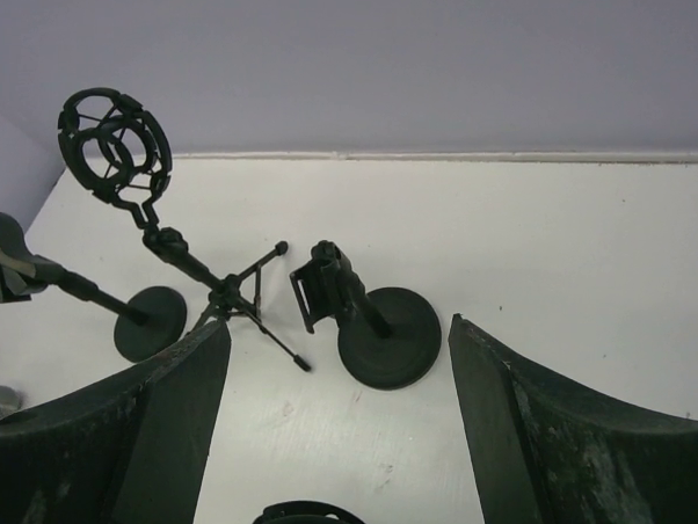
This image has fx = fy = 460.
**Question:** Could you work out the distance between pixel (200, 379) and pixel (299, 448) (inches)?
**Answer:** about 15.7 in

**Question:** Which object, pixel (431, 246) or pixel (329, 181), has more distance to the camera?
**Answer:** pixel (329, 181)

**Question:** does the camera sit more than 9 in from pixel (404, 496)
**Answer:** yes

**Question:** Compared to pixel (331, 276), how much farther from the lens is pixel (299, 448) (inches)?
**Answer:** about 5.9 in

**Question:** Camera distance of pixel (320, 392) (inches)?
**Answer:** about 19.8 in

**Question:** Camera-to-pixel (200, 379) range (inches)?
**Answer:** about 4.8 in

